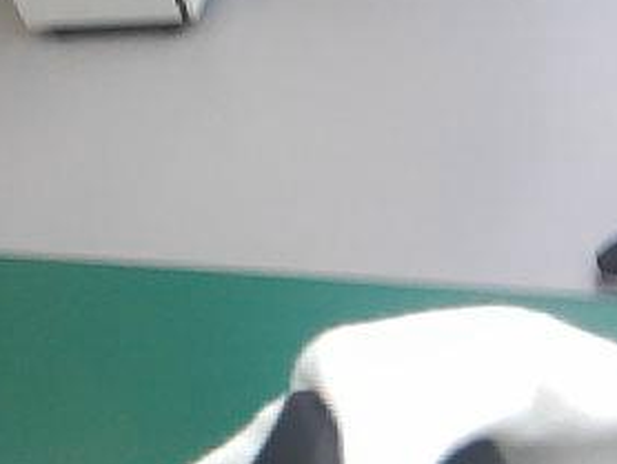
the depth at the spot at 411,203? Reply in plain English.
Estimated at 191 centimeters.
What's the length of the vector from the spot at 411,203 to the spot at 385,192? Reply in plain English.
Looks like 6 centimeters.
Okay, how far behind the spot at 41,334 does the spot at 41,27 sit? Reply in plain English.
It's 178 centimeters farther away.
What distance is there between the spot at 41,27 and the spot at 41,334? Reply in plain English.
approx 191 centimeters
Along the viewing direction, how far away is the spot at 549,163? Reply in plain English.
191 centimeters from the camera.
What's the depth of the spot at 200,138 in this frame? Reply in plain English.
It's roughly 217 centimeters from the lens.
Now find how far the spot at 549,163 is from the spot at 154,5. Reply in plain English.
I get 101 centimeters.
